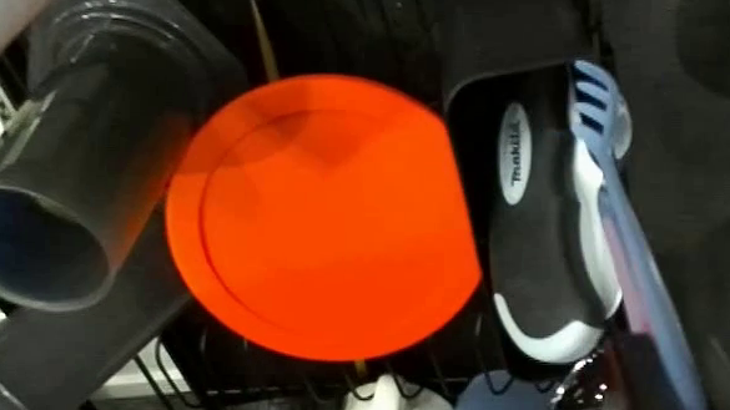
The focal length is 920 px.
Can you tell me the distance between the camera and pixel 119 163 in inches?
15.52

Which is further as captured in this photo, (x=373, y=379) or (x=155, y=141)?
(x=373, y=379)

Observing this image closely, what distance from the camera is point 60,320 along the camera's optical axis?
1.557ft

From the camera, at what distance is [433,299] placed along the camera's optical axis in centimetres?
47.4

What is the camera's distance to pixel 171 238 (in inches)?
18.72

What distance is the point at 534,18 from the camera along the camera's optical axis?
0.324 m

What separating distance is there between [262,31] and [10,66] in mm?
129

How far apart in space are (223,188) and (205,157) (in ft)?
0.059

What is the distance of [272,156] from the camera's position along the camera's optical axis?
45.7 centimetres

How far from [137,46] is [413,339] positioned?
19.1cm

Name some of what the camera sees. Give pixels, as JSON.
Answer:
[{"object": "blue fork", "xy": [638, 241]}]

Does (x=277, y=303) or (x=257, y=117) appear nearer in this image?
(x=257, y=117)

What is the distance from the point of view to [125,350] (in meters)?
0.501

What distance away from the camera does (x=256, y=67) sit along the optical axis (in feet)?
1.529

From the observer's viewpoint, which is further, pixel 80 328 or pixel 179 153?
pixel 80 328

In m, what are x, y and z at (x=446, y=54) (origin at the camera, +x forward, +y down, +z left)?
(0.334, -0.054, -0.030)

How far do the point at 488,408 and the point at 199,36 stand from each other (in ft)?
0.861

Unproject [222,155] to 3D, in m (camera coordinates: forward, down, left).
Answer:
(0.459, -0.023, 0.066)
